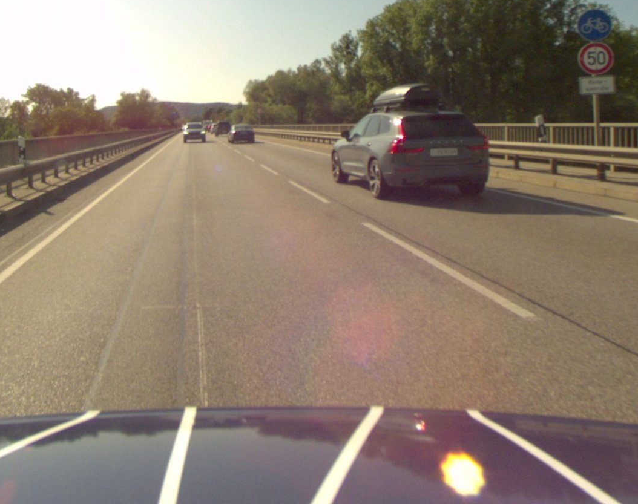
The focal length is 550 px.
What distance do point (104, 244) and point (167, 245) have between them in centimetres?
92

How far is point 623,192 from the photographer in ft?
34.5

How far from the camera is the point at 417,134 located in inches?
377

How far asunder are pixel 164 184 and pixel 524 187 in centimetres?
853

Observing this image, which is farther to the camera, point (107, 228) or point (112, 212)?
point (112, 212)

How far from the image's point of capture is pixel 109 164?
20118mm

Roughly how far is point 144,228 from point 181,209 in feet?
4.70

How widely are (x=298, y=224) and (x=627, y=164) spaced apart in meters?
5.72

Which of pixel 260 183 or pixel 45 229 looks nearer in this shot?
pixel 45 229

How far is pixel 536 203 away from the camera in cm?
1050

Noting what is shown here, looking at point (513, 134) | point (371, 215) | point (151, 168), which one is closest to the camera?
point (371, 215)

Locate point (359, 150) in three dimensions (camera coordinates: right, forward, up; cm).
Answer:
(74, 1131, 203)

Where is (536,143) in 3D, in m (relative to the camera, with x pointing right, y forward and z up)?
(5.23, 15.10, 2.79)

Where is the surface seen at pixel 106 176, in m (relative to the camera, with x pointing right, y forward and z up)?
(-6.88, 16.89, 2.28)

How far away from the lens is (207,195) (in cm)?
1215

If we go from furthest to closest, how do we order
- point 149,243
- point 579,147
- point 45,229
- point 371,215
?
1. point 579,147
2. point 371,215
3. point 45,229
4. point 149,243

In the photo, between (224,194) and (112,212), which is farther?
(224,194)

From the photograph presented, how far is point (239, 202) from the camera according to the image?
1098 cm

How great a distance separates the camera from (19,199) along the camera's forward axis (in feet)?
34.6

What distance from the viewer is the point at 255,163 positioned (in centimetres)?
2021

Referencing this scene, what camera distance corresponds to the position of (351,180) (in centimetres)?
1263

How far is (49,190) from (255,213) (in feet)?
18.7

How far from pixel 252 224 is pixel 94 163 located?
12.7m
